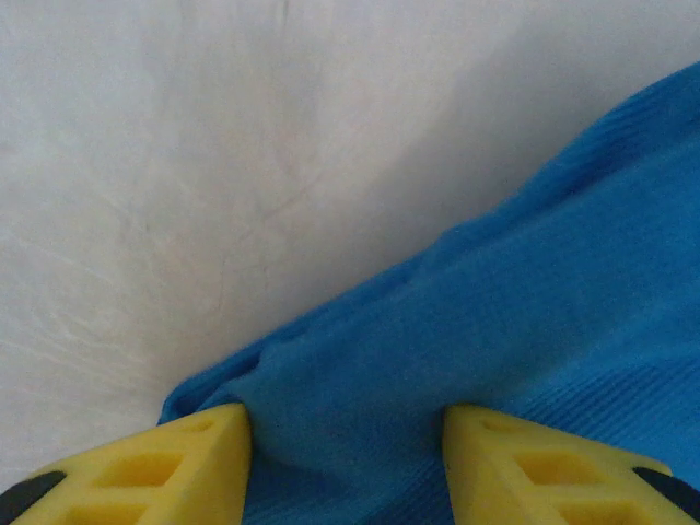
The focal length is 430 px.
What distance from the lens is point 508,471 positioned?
6.3cm

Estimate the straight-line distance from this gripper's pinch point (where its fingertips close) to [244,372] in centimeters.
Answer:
2.5

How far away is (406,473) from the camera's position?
0.095 meters

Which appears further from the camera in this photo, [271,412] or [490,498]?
[271,412]

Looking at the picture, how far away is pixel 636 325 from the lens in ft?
0.283

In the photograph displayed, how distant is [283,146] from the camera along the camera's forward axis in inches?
3.22

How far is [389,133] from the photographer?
3.36 inches

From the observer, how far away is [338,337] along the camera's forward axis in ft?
0.283

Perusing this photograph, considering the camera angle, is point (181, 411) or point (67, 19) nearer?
point (67, 19)

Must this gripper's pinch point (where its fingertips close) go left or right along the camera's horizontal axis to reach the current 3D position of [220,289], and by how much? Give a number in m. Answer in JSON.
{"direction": "left", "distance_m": 0.026}

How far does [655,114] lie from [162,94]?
93 millimetres

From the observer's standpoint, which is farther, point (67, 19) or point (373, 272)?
point (373, 272)

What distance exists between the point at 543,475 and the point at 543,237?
4.2 cm

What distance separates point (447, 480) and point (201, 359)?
0.194 feet

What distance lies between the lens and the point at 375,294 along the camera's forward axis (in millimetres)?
92

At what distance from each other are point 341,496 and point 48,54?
101 millimetres

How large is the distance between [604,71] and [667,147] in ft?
0.070

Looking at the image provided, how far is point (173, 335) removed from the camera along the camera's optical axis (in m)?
0.091

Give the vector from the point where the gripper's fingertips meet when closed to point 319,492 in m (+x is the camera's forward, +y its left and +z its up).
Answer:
(0.002, 0.006, -0.016)

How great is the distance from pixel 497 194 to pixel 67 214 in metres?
0.087

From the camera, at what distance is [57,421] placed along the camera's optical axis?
3.63 inches

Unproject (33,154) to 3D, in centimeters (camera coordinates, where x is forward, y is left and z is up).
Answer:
(7.3, 5.4, 1.9)

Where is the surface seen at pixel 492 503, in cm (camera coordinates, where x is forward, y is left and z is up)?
(6.5, -2.3, -3.7)

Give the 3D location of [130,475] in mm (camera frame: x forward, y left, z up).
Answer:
(70, 35, -35)
